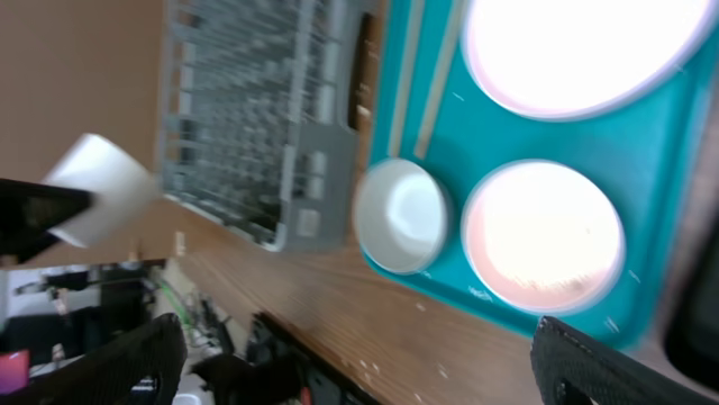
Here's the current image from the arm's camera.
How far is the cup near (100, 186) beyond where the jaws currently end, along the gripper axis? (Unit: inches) 8.8 in
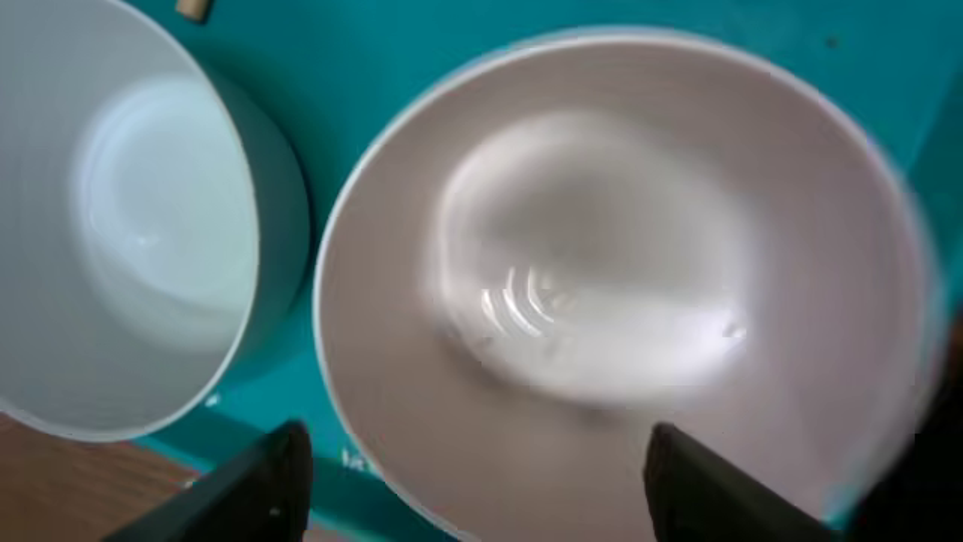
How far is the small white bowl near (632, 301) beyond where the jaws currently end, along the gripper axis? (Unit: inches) 2.0 in
